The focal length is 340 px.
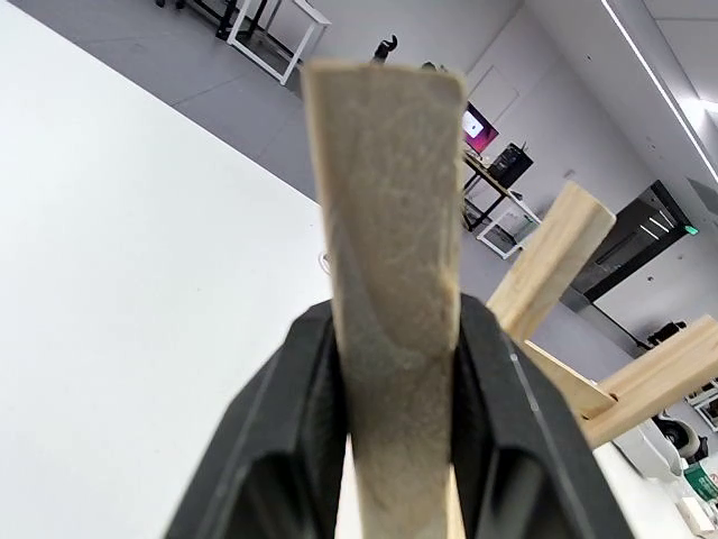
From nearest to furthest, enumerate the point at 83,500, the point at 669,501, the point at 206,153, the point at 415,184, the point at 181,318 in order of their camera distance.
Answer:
1. the point at 415,184
2. the point at 83,500
3. the point at 181,318
4. the point at 206,153
5. the point at 669,501

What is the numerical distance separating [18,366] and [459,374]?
23.3cm

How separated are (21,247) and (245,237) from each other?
0.605 feet

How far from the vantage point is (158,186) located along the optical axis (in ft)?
1.117

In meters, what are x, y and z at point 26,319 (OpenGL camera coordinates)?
(-0.200, -0.019, -0.192)

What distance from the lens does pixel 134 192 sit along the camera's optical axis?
12.37 inches

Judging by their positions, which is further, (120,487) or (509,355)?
(120,487)

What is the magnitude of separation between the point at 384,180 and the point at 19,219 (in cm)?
29.5

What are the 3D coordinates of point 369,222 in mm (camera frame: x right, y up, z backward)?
(-1, 12, -62)

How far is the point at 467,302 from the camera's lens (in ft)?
0.251

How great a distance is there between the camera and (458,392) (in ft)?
0.219

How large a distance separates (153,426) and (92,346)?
62 millimetres

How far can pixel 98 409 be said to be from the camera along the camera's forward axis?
18.8 cm

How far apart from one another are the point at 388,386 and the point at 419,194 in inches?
1.51

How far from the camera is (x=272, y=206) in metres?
0.458

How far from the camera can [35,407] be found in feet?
0.560

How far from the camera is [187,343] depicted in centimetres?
24.9

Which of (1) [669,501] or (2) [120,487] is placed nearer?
(2) [120,487]

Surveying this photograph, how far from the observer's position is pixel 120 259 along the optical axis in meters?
0.259

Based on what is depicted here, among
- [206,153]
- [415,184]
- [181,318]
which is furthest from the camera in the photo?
[206,153]

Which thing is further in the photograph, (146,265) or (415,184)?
(146,265)

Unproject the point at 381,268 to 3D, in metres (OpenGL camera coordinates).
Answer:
(0.001, 0.003, -0.063)

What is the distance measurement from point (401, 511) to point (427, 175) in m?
0.079
